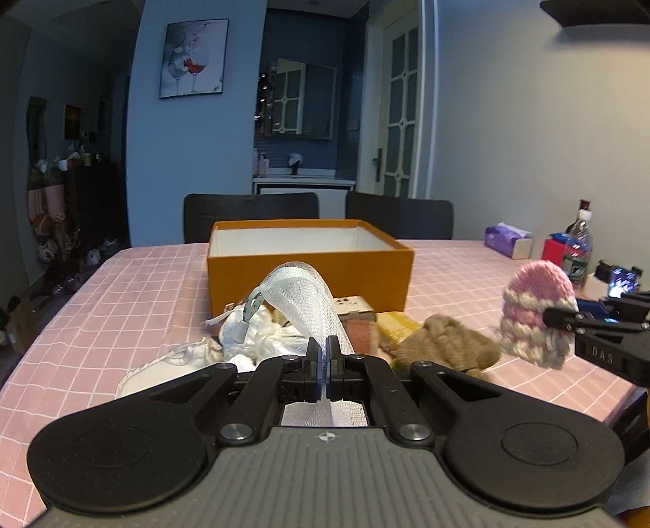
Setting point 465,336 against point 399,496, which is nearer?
point 399,496

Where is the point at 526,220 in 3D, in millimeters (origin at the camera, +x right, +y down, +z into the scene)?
(703, -190, 899)

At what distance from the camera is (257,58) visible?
1.684 m

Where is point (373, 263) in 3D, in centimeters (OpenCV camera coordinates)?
(6.4, -1.5, 42.1)

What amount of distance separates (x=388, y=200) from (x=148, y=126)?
171.8cm

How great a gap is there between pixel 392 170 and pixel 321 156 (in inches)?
35.96

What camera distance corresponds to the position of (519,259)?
0.872 m

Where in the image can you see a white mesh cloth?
(303, 303)

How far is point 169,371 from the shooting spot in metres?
0.307

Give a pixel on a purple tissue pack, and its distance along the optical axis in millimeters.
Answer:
(508,240), 873 millimeters

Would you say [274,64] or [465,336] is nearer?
[465,336]

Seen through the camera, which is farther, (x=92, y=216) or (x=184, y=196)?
(x=92, y=216)

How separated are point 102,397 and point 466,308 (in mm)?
590

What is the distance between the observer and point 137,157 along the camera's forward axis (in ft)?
5.527

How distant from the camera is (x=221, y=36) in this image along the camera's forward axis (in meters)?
1.521

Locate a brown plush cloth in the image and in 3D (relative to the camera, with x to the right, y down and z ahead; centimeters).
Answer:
(451, 349), at (12.7, 7.7, 28.7)

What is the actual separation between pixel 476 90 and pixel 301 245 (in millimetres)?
1083

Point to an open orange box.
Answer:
(311, 260)

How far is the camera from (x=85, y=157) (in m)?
2.330

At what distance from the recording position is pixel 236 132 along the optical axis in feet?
6.041

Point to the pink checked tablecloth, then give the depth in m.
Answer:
(134,301), 0.461 m

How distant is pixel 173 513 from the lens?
3.6cm
